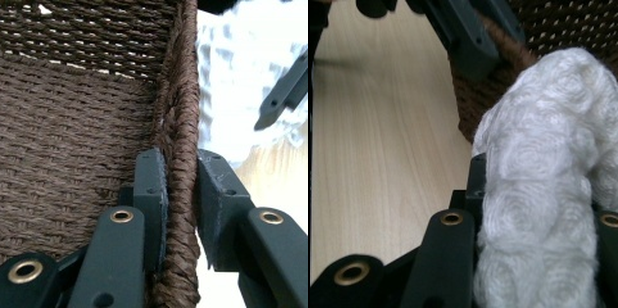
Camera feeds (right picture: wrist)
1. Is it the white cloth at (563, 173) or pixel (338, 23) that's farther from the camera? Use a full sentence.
Of the white cloth at (563, 173) and pixel (338, 23), the one with the larger depth is pixel (338, 23).
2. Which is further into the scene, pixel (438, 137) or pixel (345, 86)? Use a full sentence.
Measured from the camera, the farther of pixel (438, 137) and pixel (345, 86) is pixel (345, 86).
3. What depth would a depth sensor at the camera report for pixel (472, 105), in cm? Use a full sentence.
The range from the camera to pixel (472, 105) is 19.7 centimetres.
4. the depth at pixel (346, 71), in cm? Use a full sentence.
Relative to the camera, pixel (346, 71) sits at a depth of 32.4 centimetres.
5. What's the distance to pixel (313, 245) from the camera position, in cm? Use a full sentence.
The camera sees pixel (313, 245) at a depth of 20.7 centimetres.
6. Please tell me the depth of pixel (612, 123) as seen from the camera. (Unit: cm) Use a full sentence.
Pixel (612, 123) has a depth from the camera of 7.4 centimetres.
